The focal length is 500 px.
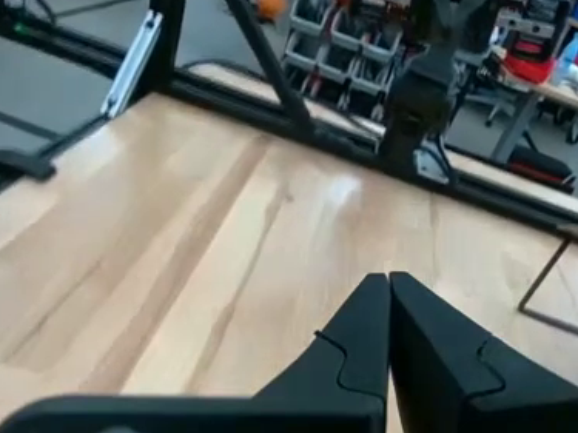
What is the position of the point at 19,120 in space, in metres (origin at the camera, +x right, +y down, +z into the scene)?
(-1.088, -0.390, 2.118)

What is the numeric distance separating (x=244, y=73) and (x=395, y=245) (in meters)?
0.44

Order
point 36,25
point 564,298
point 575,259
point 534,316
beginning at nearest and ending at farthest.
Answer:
point 534,316
point 564,298
point 575,259
point 36,25

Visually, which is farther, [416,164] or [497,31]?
[416,164]

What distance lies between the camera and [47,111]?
2250 millimetres

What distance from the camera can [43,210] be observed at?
46.1cm

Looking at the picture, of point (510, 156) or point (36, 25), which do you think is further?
point (510, 156)

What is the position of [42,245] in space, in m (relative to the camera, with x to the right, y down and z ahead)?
(-0.199, 0.024, 0.426)

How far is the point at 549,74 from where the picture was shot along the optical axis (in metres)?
2.13

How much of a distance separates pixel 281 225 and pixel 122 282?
0.18m

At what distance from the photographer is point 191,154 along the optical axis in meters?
0.61

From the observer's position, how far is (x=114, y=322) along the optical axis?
1.247 feet

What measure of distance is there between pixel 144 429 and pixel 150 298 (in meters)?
0.39

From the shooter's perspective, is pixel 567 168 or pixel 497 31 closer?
pixel 497 31

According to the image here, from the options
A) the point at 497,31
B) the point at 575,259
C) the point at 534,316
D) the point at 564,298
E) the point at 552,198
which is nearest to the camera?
the point at 497,31

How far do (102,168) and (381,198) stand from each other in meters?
0.34

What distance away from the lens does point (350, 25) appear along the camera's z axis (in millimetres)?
2177

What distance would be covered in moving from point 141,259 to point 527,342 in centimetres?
38.5

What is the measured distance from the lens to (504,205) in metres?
0.71

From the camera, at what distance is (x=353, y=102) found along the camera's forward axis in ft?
7.59

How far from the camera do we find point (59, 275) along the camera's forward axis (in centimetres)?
40.4

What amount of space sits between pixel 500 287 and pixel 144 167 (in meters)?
0.43

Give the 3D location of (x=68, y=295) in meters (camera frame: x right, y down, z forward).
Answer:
(-0.164, 0.059, 0.391)
